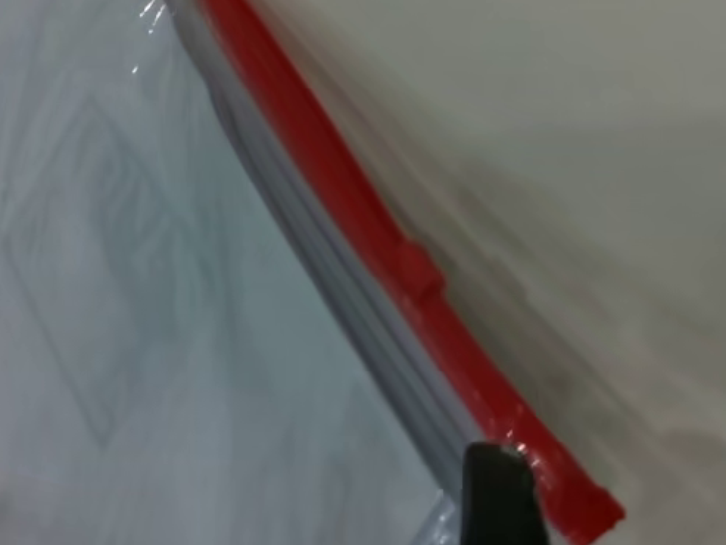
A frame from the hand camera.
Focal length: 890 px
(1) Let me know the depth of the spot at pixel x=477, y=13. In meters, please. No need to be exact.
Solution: approx. 0.20m
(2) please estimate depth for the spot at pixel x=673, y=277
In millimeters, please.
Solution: approx. 165mm
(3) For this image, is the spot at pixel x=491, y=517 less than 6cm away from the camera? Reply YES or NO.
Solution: NO
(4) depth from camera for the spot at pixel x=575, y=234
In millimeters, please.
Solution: approx. 177mm
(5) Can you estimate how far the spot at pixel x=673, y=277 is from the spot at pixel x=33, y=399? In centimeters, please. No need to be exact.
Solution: approx. 21cm
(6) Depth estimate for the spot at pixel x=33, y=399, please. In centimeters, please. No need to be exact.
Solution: approx. 29cm
